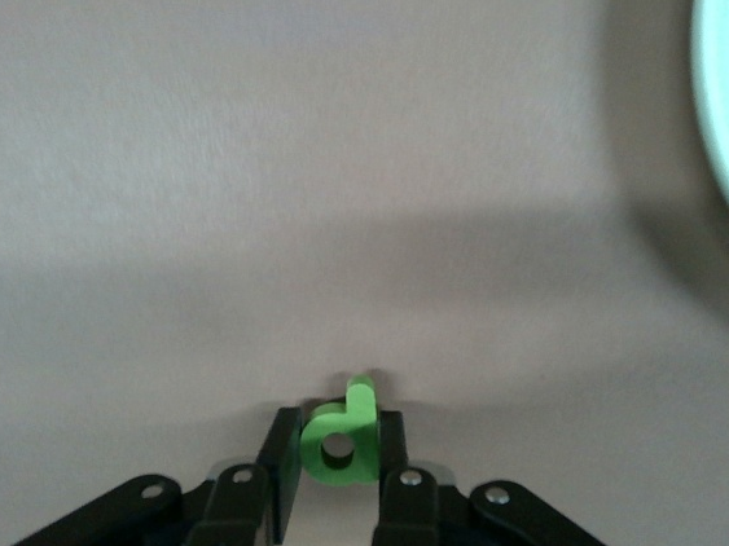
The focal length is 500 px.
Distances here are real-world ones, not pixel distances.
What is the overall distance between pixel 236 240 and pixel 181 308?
29 millimetres

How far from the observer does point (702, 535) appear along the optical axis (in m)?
0.17

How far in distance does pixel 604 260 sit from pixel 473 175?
49mm

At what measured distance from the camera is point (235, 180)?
0.510ft

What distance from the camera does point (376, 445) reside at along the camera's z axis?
0.15 m

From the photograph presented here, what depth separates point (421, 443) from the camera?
0.547ft

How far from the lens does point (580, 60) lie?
14.8cm

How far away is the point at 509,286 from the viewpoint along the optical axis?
15.8 cm

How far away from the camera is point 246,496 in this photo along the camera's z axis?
0.364ft

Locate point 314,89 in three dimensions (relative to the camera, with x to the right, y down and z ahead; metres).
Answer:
(-0.015, -0.055, 0.151)

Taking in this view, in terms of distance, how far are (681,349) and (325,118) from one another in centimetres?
13.5

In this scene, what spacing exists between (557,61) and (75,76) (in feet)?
0.48

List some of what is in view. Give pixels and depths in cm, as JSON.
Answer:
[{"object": "small letter", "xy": [339, 440], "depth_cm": 16.2}]

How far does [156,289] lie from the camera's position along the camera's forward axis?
161 mm

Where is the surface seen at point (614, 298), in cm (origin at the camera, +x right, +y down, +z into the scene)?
(7.9, 0.8, 15.8)
